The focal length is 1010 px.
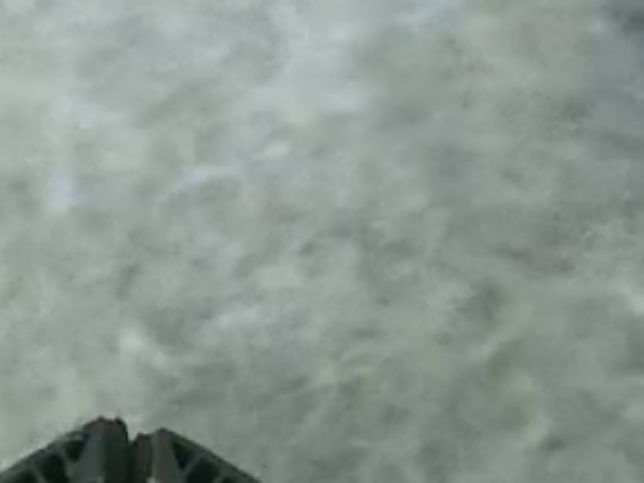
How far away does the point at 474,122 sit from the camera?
5.77 inches

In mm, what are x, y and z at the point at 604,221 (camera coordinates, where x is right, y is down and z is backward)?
(39, -3, -146)

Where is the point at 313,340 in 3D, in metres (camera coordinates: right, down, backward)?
(-0.001, 0.013, -0.138)

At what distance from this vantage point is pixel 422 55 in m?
0.148

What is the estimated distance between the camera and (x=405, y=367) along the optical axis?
13.9cm

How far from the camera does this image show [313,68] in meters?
0.145

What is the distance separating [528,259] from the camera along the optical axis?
0.144 meters

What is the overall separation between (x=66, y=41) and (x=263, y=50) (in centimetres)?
2.8

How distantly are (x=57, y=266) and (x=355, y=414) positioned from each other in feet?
0.149

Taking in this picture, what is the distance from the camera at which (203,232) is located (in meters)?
0.139

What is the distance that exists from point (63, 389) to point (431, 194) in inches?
2.27

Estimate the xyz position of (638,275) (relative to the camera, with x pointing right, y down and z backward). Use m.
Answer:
(0.043, 0.005, -0.145)

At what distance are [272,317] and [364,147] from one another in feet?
0.090

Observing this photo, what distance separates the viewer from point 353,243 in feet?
0.464

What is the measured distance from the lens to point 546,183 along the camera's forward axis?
0.146 metres

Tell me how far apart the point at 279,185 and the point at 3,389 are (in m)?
0.047

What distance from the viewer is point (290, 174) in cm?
14.2
